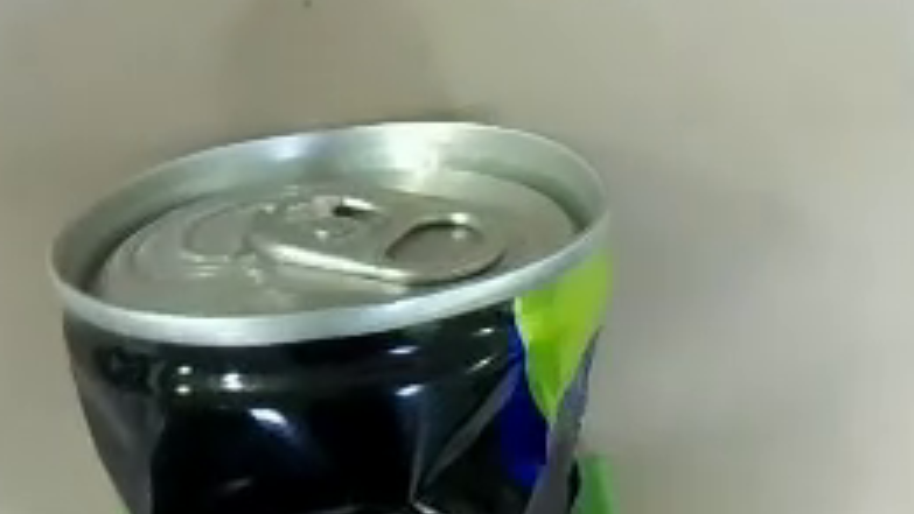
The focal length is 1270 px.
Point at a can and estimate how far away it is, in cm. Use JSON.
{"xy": [334, 326], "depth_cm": 10.3}
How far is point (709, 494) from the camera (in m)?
0.149
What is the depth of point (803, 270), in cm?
13.8
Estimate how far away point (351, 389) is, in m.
0.103
